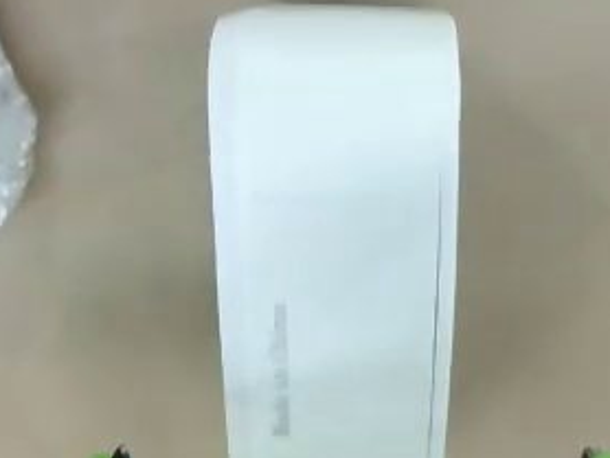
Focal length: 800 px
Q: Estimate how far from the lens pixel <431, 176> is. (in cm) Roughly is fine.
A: 15 centimeters
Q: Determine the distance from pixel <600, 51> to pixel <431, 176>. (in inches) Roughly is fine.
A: 3 inches
